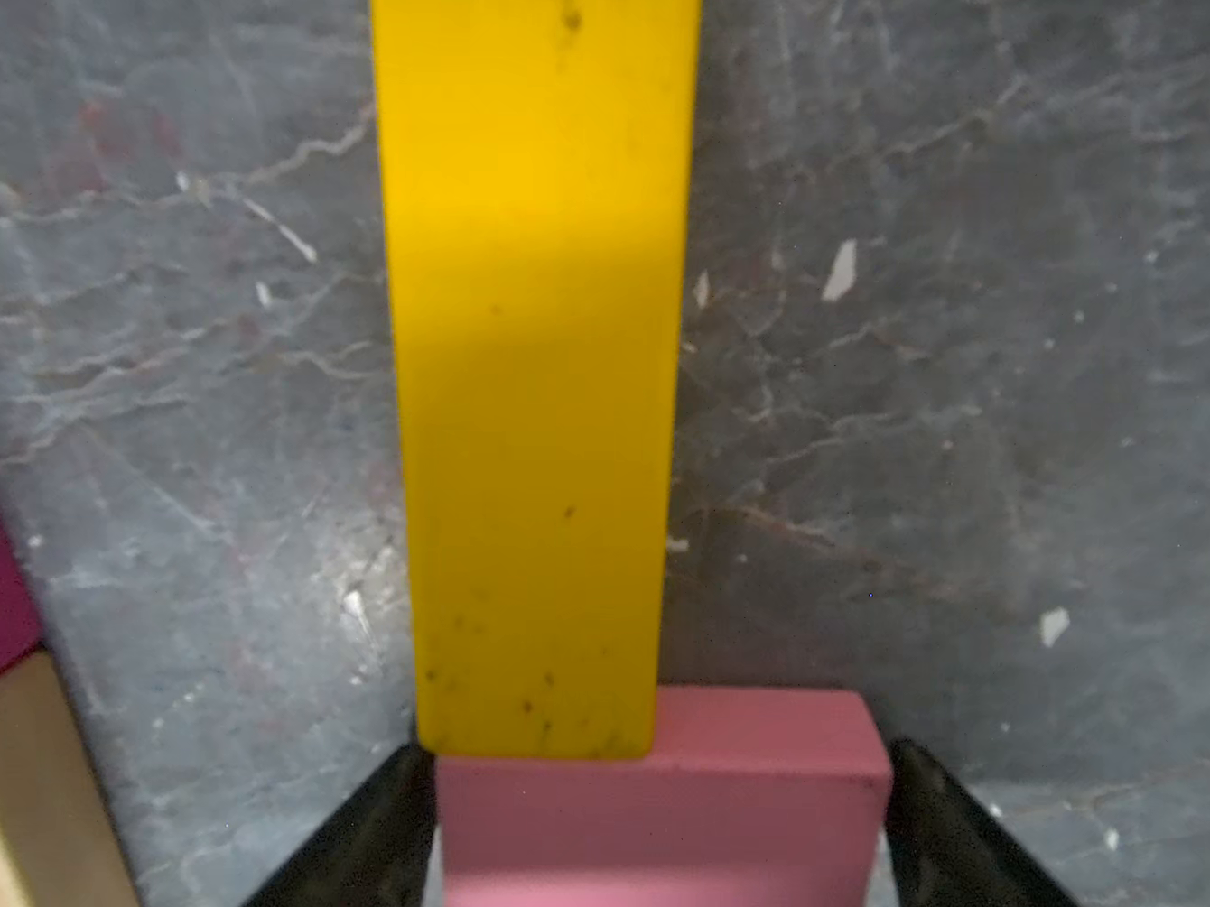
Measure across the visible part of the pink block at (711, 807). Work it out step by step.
Actual size ~ 6.0 cm
Endpoints: (438, 810), (887, 806)
Size in pixels = sqrt((887 - 438)**2 + (810 - 806)**2) = 449 px
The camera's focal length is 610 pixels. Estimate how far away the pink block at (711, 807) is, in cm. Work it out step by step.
Depth = focal length * actual size / size in pixels = 610 * 6.0 / 449 = 8.2 cm
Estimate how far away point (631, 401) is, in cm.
6.5
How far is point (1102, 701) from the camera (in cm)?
9.7
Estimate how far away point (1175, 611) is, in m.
0.092
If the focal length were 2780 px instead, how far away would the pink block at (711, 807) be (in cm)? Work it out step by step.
Depth = focal length * actual size / size in pixels = 2780 * 6.0 / 449 = 37.1 cm
